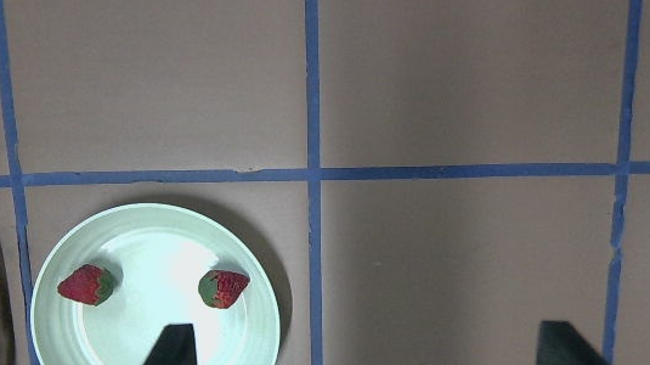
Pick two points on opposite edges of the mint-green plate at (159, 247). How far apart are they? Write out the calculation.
Real span ~ 19.4 cm
Edge pixels: (38, 278), (276, 351)
Span in the image = sqrt((276 - 38)**2 + (351 - 278)**2) = 249 px
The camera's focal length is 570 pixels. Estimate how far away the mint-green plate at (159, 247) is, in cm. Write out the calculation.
Distance from the camera = focal length * real span / span in the image = 570 * 19.4 / 249 = 44.4 cm
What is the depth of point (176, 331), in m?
0.14
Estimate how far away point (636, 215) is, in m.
0.45
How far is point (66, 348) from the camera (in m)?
0.46
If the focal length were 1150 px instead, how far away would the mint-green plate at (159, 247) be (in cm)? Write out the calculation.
Distance from the camera = focal length * real span / span in the image = 1150 * 19.4 / 249 = 89.6 cm
